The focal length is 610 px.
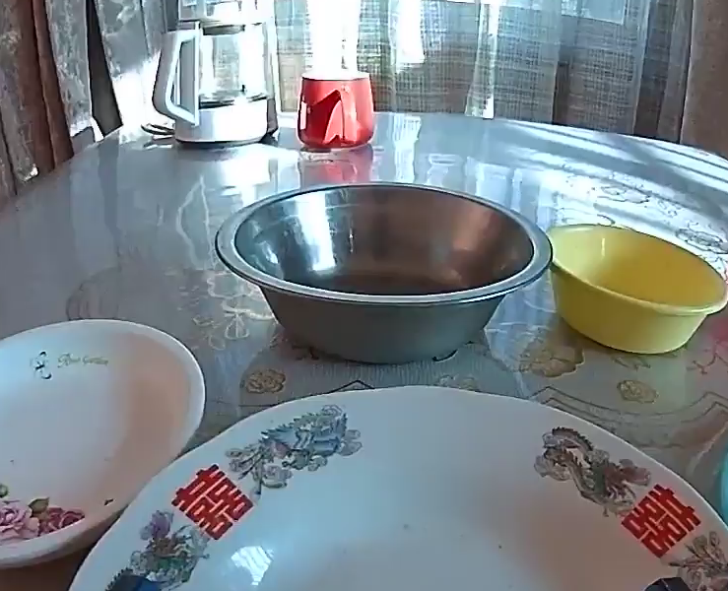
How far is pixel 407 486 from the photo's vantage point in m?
0.20

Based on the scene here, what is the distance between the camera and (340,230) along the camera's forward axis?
1.242ft

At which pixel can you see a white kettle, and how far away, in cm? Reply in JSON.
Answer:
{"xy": [218, 84], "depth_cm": 73.6}

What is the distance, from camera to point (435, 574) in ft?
0.58

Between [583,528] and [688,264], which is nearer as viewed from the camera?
[583,528]

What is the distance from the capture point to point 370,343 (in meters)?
0.28

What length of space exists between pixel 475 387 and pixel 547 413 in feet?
0.26

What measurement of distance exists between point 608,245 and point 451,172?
0.881 ft

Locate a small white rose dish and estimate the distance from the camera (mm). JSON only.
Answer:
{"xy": [31, 438], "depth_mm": 240}

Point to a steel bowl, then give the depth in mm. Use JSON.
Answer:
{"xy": [385, 271], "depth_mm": 381}

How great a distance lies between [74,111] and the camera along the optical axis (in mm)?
1027

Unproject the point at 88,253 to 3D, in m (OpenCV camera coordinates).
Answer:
(-0.215, -0.040, 0.441)

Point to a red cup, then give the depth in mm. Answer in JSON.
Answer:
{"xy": [338, 111], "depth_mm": 667}

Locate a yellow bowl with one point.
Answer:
(636, 286)

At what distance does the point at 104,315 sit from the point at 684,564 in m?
0.33

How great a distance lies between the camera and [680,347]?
0.31m

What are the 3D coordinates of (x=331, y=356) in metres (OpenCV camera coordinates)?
(-0.017, 0.031, 0.308)

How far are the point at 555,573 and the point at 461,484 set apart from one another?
45 millimetres

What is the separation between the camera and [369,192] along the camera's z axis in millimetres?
384

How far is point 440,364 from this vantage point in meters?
0.30

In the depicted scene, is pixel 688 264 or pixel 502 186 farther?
pixel 502 186
